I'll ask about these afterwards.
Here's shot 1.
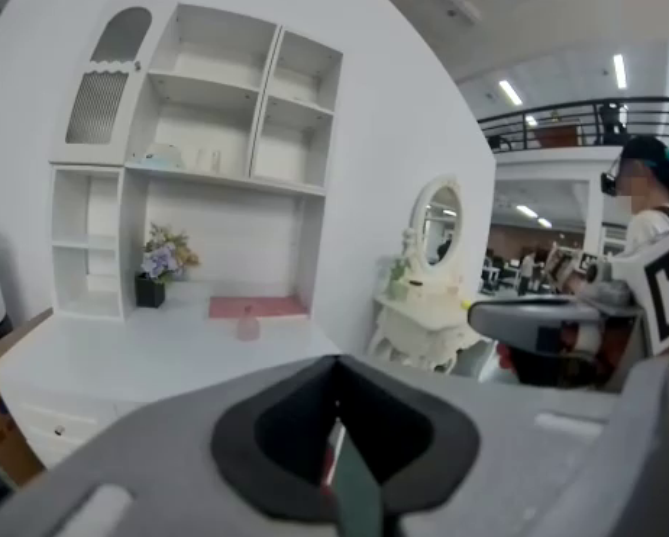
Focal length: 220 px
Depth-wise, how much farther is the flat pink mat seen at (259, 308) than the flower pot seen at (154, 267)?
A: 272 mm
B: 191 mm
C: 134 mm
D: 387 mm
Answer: A
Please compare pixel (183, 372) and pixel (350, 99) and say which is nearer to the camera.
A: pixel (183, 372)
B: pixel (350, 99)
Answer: A
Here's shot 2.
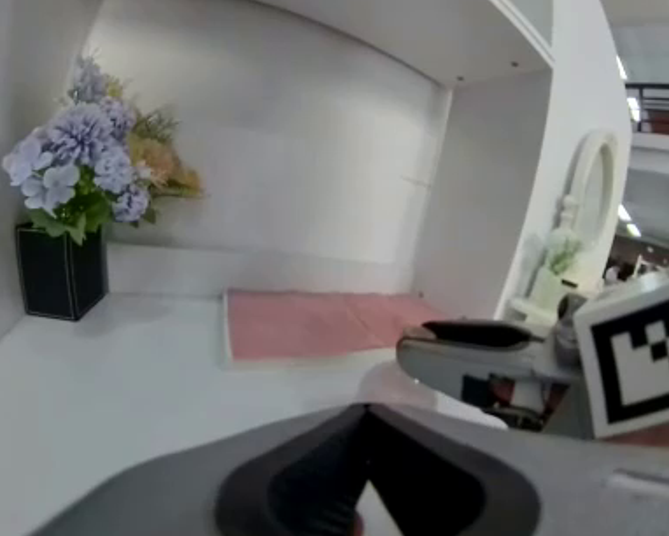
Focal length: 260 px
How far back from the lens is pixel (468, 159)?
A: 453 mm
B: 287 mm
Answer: A
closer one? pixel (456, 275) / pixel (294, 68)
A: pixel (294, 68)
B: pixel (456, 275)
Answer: A
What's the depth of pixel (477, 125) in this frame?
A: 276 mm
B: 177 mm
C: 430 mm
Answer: C
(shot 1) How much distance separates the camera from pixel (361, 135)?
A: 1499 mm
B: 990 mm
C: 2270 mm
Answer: B
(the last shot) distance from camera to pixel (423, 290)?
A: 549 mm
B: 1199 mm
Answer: A
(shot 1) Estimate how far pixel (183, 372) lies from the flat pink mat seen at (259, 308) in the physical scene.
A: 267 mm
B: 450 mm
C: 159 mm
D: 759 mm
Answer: B
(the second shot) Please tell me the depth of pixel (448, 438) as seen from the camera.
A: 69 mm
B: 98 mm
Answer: A
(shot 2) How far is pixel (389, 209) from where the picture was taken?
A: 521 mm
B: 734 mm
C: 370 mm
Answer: A
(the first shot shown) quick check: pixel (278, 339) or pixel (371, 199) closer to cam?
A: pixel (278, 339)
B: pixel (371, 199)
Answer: A
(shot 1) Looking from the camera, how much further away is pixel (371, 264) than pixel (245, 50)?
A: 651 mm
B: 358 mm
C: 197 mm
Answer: A
